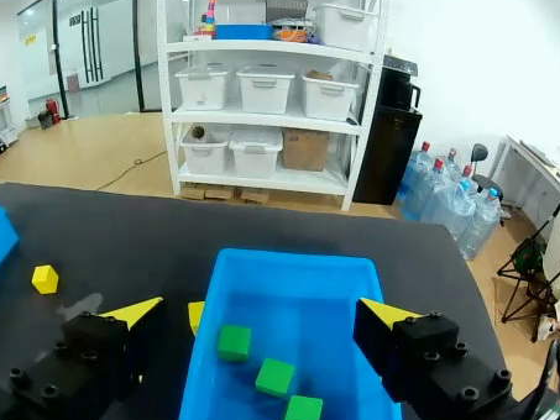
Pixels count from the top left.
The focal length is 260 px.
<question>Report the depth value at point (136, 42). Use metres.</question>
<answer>Approx. 2.372 m.</answer>
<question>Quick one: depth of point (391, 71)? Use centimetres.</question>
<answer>Approx. 136.2 cm.</answer>
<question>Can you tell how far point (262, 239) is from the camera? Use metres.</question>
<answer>Approx. 0.393 m.</answer>
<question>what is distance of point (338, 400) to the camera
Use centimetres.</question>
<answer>Approx. 20.7 cm.</answer>
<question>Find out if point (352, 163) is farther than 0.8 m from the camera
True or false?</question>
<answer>True.</answer>
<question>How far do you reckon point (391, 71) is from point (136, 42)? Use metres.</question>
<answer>Approx. 2.911 m.</answer>
